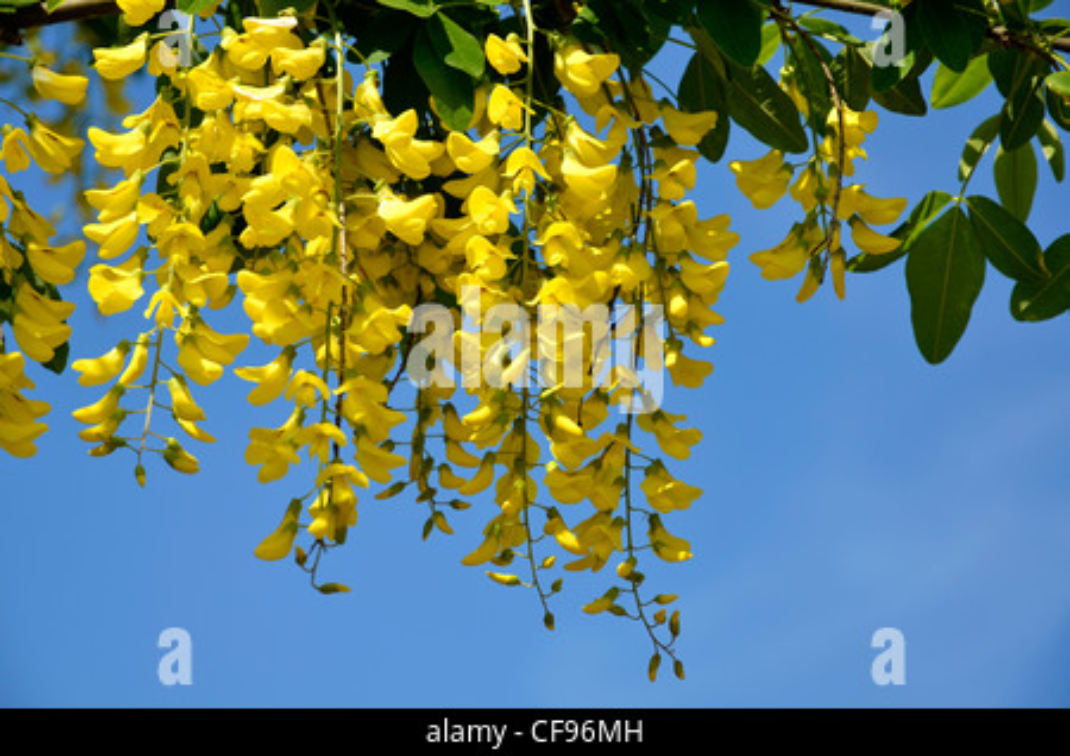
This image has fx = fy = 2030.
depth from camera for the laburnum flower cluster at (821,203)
About 61.1 cm
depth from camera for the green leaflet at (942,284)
About 68.5 cm
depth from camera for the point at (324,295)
About 56.4 cm
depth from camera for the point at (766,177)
About 62.3 cm
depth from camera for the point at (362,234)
About 58.5 cm
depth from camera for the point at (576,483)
About 58.9 cm
